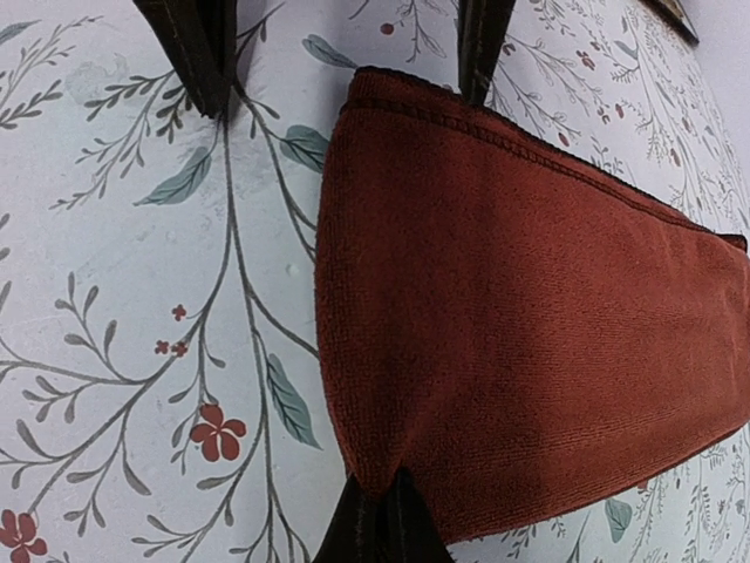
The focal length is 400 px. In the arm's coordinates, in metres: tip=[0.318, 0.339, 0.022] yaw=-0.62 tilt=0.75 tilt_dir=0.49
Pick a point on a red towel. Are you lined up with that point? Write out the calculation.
Red towel: pixel (532, 327)
Where the gripper would land if lowered vertically: (361, 469)
Offset right in the image: about 0.062 m
Offset up in the image: about 0.042 m
Image right, in the arm's axes = (cos(yaw), sin(yaw)) = (cos(-0.62), sin(-0.62)) = (0.814, -0.581)
Image up, in the arm's axes = (-sin(yaw), cos(yaw)) = (0.581, 0.814)
Move = offset right * image right + offset up * image up = 0.062 * (0.814, -0.581) + 0.042 * (0.581, 0.814) = (0.075, -0.002) m
Goal = tip + move = (0.318, 0.339) + (0.075, -0.002) = (0.393, 0.337) m
Length of the move = sqrt(0.075^2 + (-0.002)^2) = 0.075 m
Lined up (within 0.02 m)? 0.075 >= 0.02, so no
